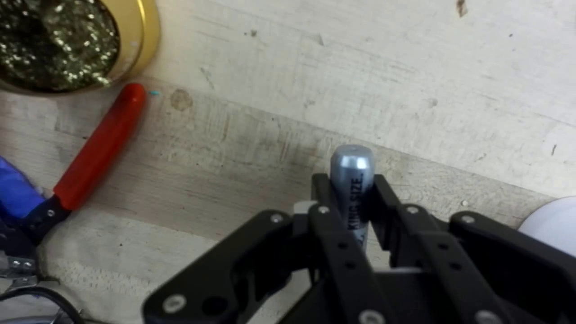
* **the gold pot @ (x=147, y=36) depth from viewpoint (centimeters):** 15.7
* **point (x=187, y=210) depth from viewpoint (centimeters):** 20.9
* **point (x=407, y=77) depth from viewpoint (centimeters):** 17.7
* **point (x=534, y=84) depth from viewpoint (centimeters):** 17.8
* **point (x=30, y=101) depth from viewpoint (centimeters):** 18.5
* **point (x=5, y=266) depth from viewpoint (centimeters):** 21.9
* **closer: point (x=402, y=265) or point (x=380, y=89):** point (x=402, y=265)
